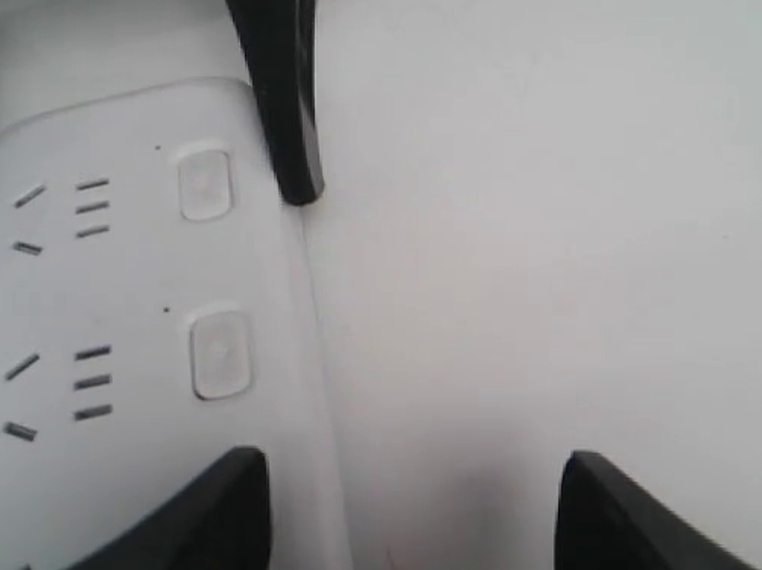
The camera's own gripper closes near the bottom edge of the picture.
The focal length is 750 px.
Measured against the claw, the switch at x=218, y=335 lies left.
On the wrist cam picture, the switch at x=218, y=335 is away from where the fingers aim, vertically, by 2cm up.
